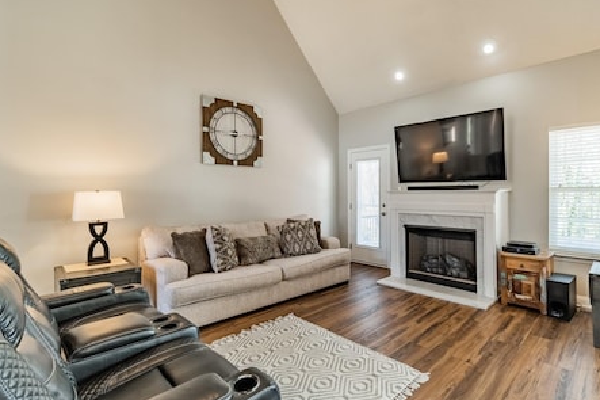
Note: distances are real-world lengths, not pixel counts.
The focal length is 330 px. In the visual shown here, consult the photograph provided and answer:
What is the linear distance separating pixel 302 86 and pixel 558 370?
15.1ft

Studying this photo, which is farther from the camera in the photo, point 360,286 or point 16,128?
point 360,286

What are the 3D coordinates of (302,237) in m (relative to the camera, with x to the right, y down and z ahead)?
(0.07, 0.48, 4.23)

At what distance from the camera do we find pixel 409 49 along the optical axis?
4.04m

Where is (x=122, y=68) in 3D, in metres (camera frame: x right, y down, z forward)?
(-1.80, -1.37, 3.58)

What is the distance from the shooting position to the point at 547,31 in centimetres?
306

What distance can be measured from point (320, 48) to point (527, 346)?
446 cm

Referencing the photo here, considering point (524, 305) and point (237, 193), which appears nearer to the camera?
point (524, 305)

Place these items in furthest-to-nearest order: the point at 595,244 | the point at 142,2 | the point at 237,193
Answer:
the point at 237,193, the point at 142,2, the point at 595,244

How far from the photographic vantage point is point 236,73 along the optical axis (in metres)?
4.36

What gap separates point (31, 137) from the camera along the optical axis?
3168 millimetres

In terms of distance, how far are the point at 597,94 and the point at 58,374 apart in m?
4.53

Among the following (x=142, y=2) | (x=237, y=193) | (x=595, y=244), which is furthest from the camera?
(x=237, y=193)

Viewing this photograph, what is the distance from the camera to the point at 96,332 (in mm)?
1709

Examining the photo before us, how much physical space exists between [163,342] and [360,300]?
2.40 meters

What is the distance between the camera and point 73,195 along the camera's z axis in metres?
3.36

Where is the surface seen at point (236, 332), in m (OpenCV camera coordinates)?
(-0.54, 1.19, 3.04)

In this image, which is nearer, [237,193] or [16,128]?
[16,128]

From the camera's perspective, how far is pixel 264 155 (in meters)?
4.71

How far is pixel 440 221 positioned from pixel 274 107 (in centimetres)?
281

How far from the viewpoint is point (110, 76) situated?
3.52m

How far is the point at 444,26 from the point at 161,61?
3234 millimetres

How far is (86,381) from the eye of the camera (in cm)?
159
